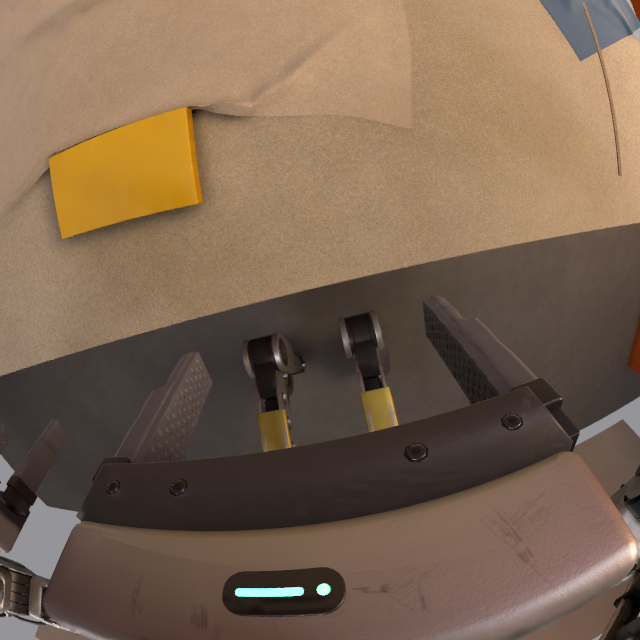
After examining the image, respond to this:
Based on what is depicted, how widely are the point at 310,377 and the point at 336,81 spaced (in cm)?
113.2

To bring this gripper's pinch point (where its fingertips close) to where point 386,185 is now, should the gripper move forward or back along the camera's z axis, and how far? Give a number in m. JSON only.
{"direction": "forward", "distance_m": 0.202}

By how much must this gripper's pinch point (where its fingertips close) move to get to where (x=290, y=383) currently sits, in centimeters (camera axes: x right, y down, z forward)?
(-10.7, 22.7, 103.3)

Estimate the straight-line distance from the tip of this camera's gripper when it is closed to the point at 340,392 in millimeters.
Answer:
1233

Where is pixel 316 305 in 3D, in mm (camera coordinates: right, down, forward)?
(-13, -53, 1173)

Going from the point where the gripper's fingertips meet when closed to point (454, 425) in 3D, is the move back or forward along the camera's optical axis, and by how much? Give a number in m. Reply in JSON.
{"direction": "back", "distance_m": 0.094}

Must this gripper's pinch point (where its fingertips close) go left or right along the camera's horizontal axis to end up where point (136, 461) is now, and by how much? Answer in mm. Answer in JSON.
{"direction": "left", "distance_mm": 56}

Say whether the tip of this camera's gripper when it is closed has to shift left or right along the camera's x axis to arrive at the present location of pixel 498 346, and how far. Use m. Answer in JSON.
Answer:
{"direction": "right", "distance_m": 0.064}

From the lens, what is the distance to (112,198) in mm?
321

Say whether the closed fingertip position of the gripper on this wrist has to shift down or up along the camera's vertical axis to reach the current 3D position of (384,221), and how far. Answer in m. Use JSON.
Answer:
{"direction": "up", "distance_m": 0.132}

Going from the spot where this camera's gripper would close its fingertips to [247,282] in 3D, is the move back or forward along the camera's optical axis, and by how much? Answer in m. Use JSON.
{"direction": "forward", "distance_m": 0.248}

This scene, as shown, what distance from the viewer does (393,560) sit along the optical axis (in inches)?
1.44

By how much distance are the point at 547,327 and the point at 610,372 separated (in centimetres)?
83.9

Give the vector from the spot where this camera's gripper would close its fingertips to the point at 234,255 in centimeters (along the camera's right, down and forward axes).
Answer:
(-10.2, -9.2, 23.2)

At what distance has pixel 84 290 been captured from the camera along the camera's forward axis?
15.39 inches

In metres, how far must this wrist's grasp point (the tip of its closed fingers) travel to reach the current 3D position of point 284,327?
1.06

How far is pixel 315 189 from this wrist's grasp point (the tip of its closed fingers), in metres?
0.26

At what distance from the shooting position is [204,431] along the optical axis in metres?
1.43

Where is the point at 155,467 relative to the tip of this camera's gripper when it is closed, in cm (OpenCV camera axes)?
(-3.6, 2.4, -8.7)

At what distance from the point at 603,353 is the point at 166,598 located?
2149 mm
